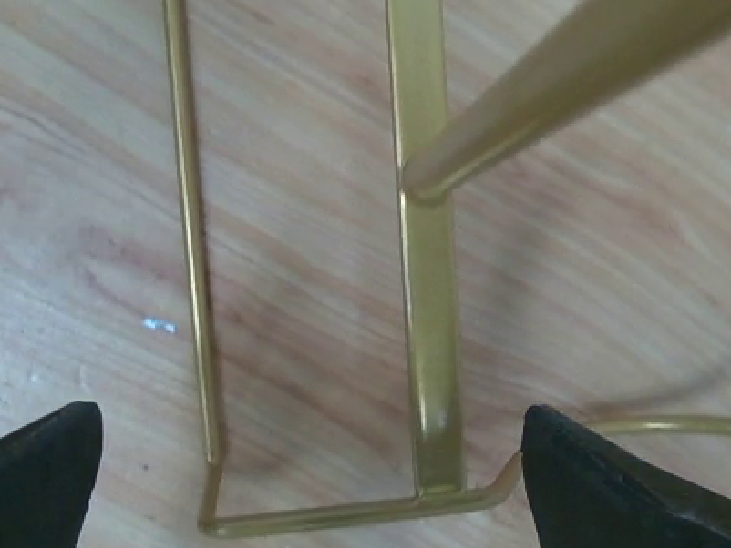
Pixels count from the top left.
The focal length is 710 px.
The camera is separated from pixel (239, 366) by 0.199 m.
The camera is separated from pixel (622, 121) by 0.213 m.
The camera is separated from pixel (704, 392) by 0.218 m.
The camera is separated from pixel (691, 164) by 0.216 m.
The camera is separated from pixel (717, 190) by 0.218 m.
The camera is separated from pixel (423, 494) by 0.206 m.
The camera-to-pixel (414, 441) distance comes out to 0.205 m.
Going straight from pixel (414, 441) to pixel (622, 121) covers 0.112 m.
